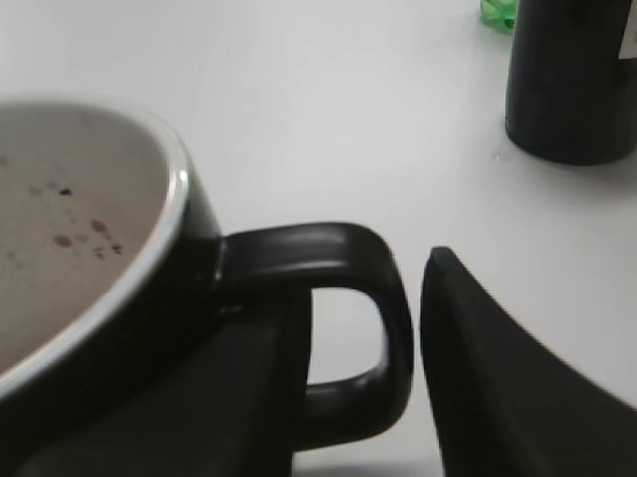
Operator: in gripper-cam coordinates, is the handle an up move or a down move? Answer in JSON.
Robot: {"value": "up"}
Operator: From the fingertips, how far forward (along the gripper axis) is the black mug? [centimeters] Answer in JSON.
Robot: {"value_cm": 1.9}
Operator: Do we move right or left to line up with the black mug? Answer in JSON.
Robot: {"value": "left"}
